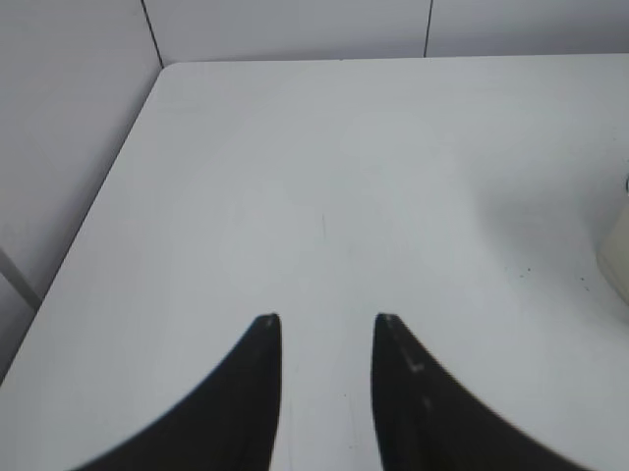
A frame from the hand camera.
[request] what's the side-to-side gap from the fingers to the bag at (619,250)
Answer in a sentence.
[reply] Taken left-right from the claw, the bag at (619,250) is located 0.243 m right.
[request] Given the gripper's current pointing direction, how far ahead of the fingertips is the bag at (619,250)? Answer in a sentence.
[reply] The gripper's remaining advance to be level with the bag at (619,250) is 0.260 m.
